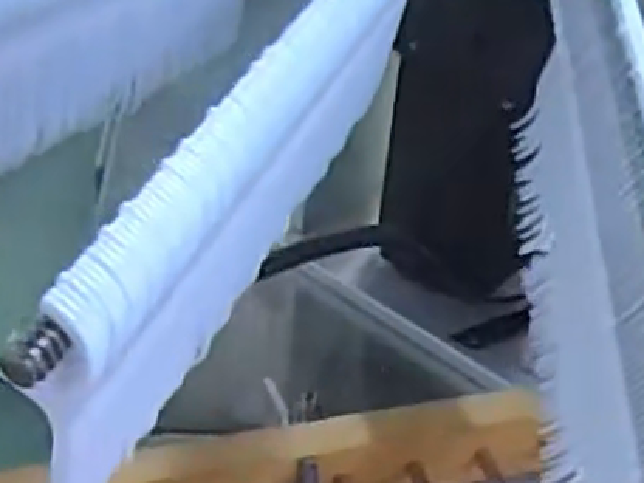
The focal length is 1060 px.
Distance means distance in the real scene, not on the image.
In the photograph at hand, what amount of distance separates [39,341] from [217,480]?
22.6 centimetres

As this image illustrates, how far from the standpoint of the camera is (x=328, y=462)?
38.9 centimetres

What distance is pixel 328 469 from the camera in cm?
39.0

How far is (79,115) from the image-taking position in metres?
0.326

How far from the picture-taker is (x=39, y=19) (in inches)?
11.16

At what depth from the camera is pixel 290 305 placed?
71.5 centimetres

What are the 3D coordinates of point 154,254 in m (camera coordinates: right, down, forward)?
(-0.029, 0.002, 0.185)

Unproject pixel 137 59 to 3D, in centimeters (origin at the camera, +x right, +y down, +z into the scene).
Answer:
(-5.8, -5.7, 33.5)

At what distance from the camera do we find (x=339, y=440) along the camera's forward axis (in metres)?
0.391

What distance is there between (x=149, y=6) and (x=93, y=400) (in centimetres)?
17.4

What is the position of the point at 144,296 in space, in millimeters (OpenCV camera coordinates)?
(-31, 10, 183)

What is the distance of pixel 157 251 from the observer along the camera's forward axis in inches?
7.31

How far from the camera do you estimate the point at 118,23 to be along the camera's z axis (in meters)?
0.315

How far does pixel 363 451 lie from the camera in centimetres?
39.2
